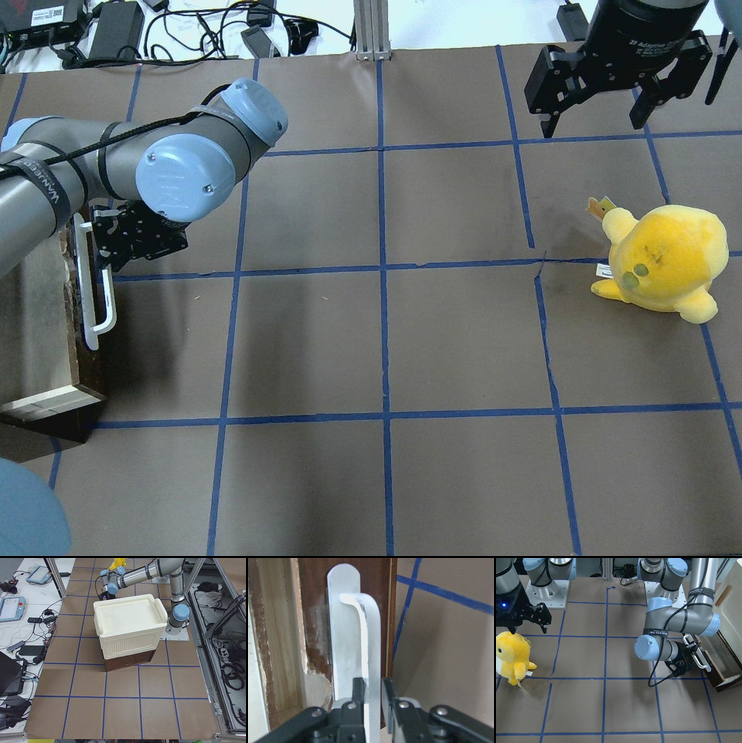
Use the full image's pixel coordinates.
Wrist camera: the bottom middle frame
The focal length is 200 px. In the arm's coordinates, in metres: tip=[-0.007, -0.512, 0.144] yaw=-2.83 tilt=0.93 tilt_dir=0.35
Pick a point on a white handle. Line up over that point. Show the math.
White handle: at (366, 647)
Going straight down, the gripper lands at: (468, 651)
Gap right in the image ≈ 0.005 m, ignoring height (the point only appears left of the landing spot because of the viewpoint)
Gap up in the image ≈ 0.035 m
Image right, in the arm's axes = (cos(yaw), sin(yaw)) = (cos(-2.83), sin(-2.83)) = (-0.952, -0.307)
Image up, in the arm's axes = (-sin(yaw), cos(yaw)) = (0.307, -0.952)
Move = gap right × image right + gap up × image up = 0.005 × (-0.952, -0.307) + 0.035 × (0.307, -0.952) = (0.006, -0.035) m
New position = tip + move = (-0.007, -0.512) + (0.006, -0.035) = (-0.001, -0.547) m
Length of the move = √(0.006² + (-0.035)²) = 0.036 m
Lined up already (within 0.02 m)? 0.036 ≥ 0.02, so no
